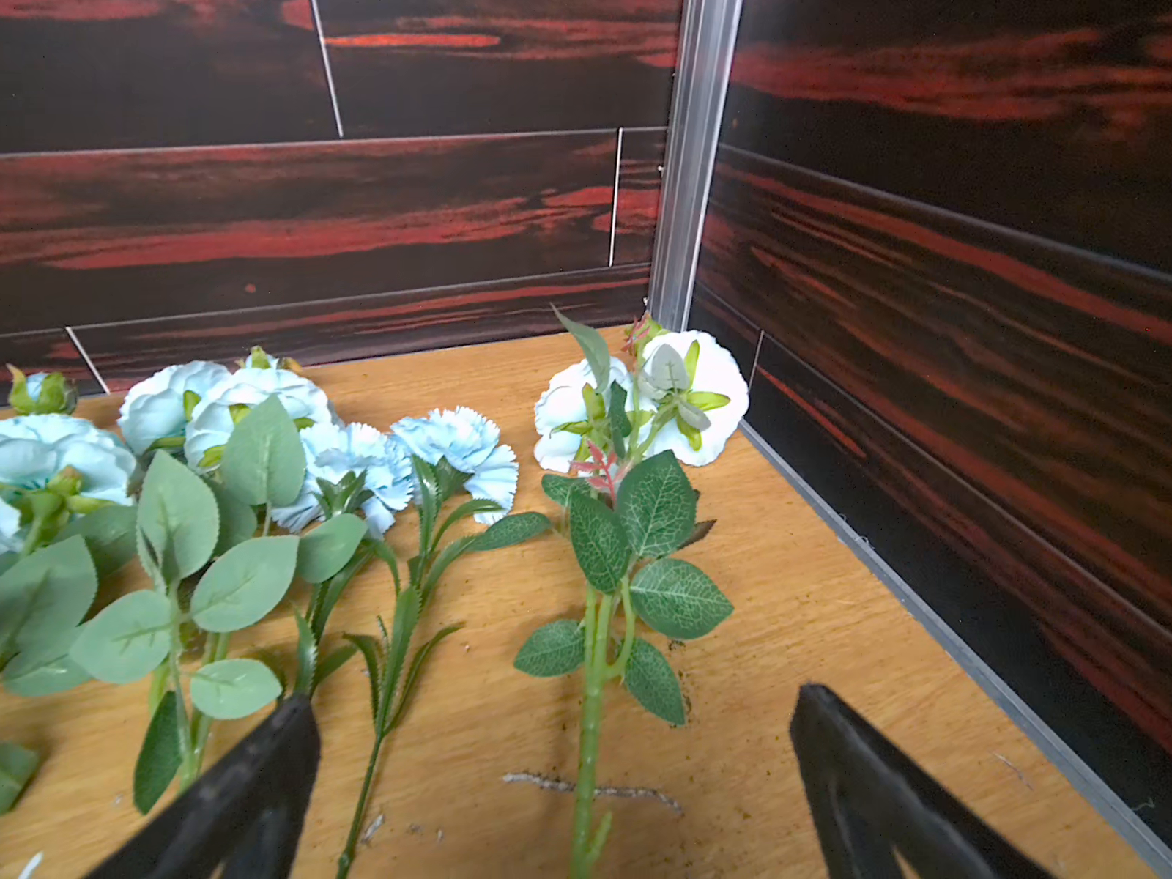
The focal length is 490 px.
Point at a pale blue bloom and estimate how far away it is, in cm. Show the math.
Location: (452, 434)
Edges: (429, 414), (513, 499)
Size in pixels = √((513 − 429)² + (499 − 414)²) = 120 px
True size ≈ 6.6 cm
Distance = focal length × true size / size in pixels = 490 × 6.6 / 120 = 26.9 cm
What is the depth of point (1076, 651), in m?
0.23
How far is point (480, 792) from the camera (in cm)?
17.7
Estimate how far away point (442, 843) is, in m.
0.17
